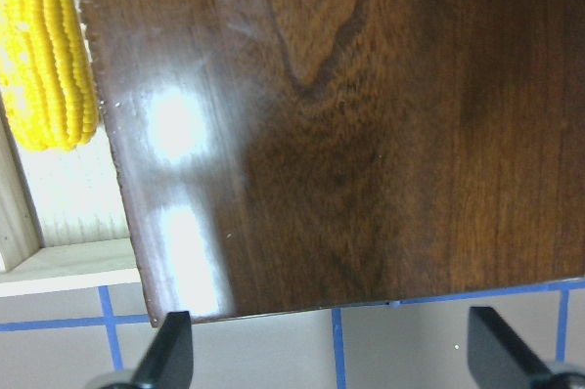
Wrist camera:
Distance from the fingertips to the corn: 8.3 inches.
